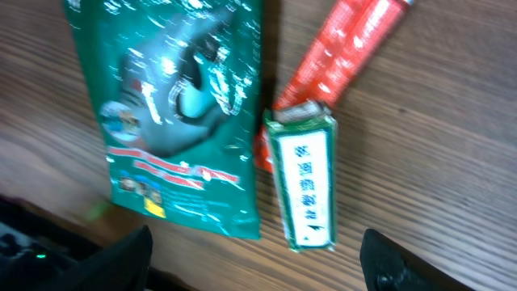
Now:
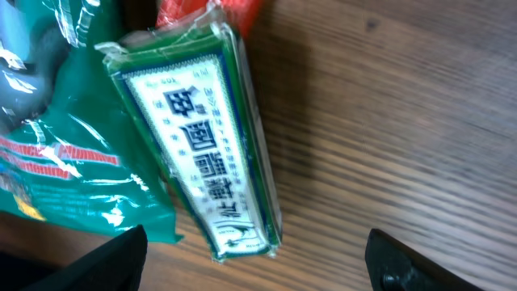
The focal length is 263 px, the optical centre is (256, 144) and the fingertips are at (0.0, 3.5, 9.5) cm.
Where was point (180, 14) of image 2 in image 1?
[297, 102]
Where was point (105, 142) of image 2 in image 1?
[233, 168]
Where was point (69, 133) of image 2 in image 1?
[210, 161]
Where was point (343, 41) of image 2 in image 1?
[385, 118]
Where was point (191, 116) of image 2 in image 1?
[304, 158]
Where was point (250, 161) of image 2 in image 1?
[331, 185]
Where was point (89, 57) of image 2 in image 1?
[239, 120]
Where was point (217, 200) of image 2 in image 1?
[305, 206]
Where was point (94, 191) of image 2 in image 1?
[214, 198]
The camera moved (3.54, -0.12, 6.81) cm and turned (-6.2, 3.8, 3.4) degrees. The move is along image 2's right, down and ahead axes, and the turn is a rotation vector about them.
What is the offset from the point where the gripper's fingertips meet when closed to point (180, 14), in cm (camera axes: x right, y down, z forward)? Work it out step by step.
In image 1: (297, 102)
Lens distortion: small
Corrected for the turn = (297, 102) rotated by (6.2, -3.8, -3.4) degrees = (277, 71)
Disparity in x = 277 − 180 = 97 px
Pixels from centre = 277 − 256 = 21 px
Depth = (focal length × move right − pixels from centre × move ahead) ÷ disparity = (263 × 3.54 − 21 × 6.81) ÷ 97 = (931.02 − 143.01) ÷ 97 = 788.01 ÷ 97 = 8.1 cm
Right of the camera = (x − centre x) × depth ÷ focal length = (180 − 256) × 8.1 ÷ 263 = -2.3 cm
Down from the camera = (y − centre y) × depth ÷ focal length = (14 − 144) × 8.1 ÷ 263 = -4.0 cm
From the fingertips = (right, down, depth) − fingertips = (-2.3, -4.0, 8.1) − (0.0, 3.5, 9.5) = (-2.3, -7.5, -1.4) cm
Between the fingers? no
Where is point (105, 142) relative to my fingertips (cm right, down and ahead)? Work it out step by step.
In image 1: (233, 168)
Lens distortion: small
Corrected for the turn = (233, 168) rotated by (6.2, -3.8, -3.4) degrees = (216, 141)
Disparity in x = 216 − 105 = 111 px
Pixels from centre = 216 − 256 = -40 px
Depth = (focal length × move right − pixels from centre × move ahead) ÷ disparity = (263 × 3.54 − (-40) × 6.81) ÷ 111 = (931.02 − (-272.4)) ÷ 111 = 1203.42 ÷ 111 = 10.8 cm
Right of the camera = (x − centre x) × depth ÷ focal length = (105 − 256) × 10.8 ÷ 263 = -6.2 cm
Down from the camera = (y − centre y) × depth ÷ focal length = (142 − 144) × 10.8 ÷ 263 = -0.1 cm
From the fingertips = (right, down, depth) − fingertips = (-6.2, -0.1, 10.8) − (0.0, 3.5, 9.5) = (-6.2, -3.6, 1.3) cm
Between the fingers? no
